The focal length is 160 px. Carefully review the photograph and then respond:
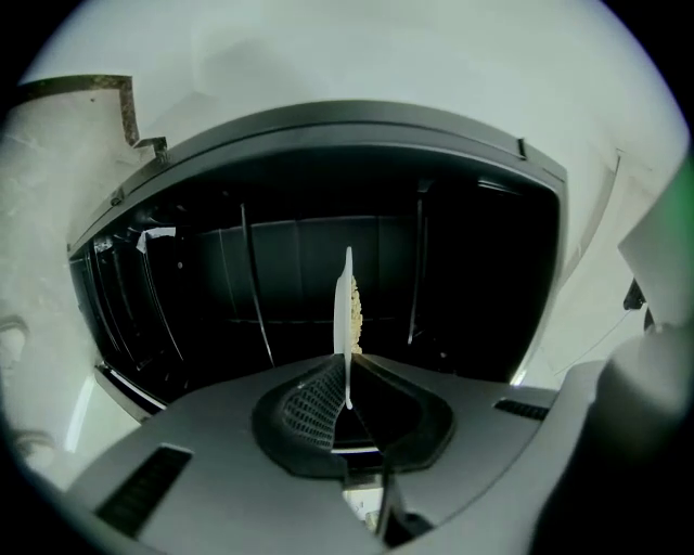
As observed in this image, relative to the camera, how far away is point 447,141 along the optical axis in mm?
79

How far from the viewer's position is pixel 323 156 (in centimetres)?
9.7

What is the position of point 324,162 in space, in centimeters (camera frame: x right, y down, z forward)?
(-1.7, -8.4, 10.4)

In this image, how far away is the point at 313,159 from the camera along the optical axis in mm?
100

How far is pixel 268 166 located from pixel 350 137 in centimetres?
6.5

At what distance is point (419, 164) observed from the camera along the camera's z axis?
0.102m

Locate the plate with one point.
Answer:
(346,293)

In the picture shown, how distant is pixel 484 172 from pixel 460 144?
0.119ft

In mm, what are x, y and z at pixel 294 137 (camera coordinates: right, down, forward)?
(-32, -84, 78)

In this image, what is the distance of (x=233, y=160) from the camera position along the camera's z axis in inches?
3.38

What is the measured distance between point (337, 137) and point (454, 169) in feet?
0.302

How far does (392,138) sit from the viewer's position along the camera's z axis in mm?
80

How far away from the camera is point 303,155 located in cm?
9.3

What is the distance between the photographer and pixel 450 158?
0.088m
